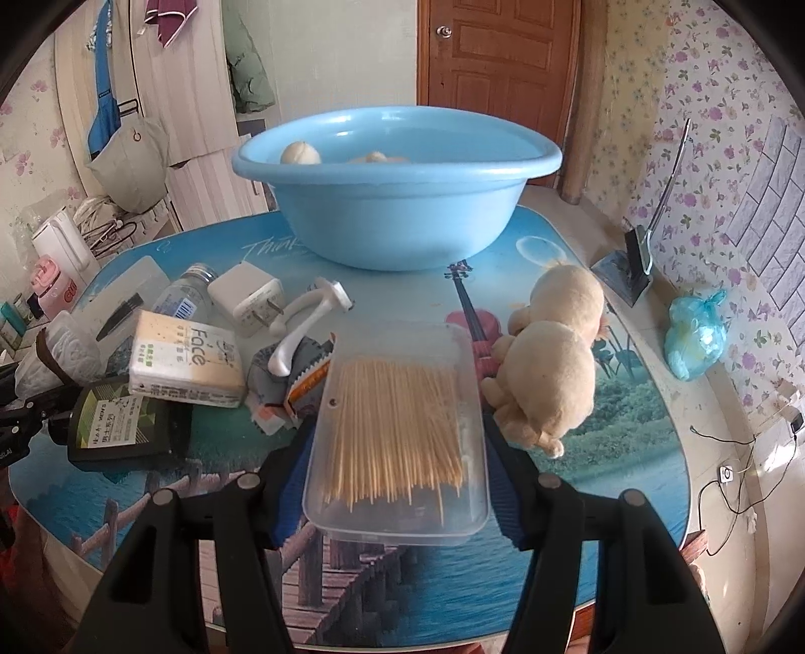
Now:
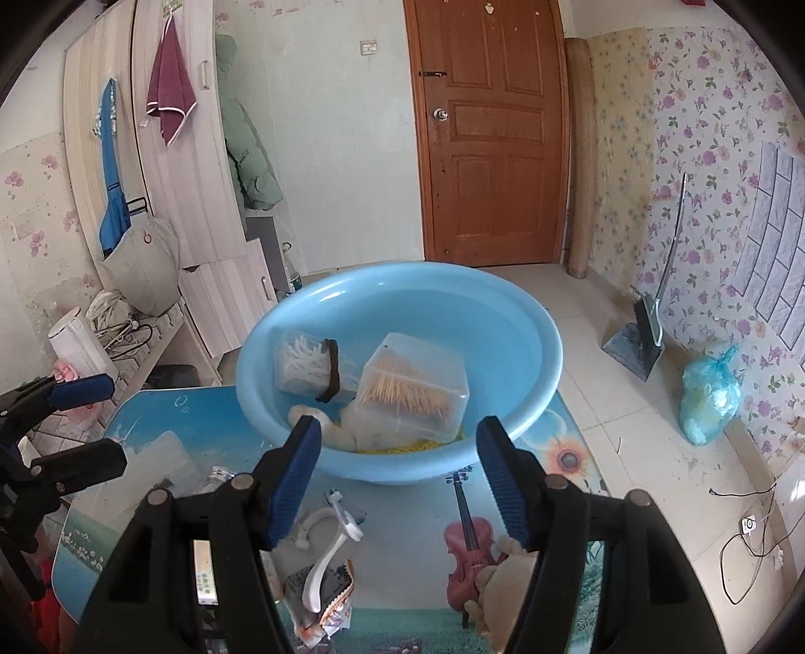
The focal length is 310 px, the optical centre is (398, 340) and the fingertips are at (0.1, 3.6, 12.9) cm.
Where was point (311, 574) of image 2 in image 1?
[283, 340]
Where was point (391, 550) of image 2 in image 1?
[383, 318]
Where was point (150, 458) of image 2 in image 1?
[123, 281]
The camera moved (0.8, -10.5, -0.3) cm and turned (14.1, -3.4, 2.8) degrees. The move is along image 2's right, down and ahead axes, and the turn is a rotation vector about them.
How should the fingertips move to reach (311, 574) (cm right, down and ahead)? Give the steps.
In image 1: (283, 340)
Lens distortion: too large to triangulate
Depth by eye ≈ 14.2 cm
Right of the camera ≈ -5.3 cm
Down from the camera ≈ 14.2 cm
From the fingertips = (right, down, depth) − fingertips = (-5.3, 14.2, 14.2) − (0.1, 3.6, 12.9) = (-5.4, 10.6, 1.3) cm
Is that point where the fingertips would close? no
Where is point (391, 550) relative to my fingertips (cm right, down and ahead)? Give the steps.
In image 1: (383, 318)
Lens distortion: too large to triangulate
Depth by eye ≈ 18.1 cm
Right of the camera ≈ -0.5 cm
Down from the camera ≈ 14.8 cm
From the fingertips = (right, down, depth) − fingertips = (-0.5, 14.8, 18.1) − (0.1, 3.6, 12.9) = (-0.6, 11.2, 5.2) cm
Is that point where the fingertips would close? no
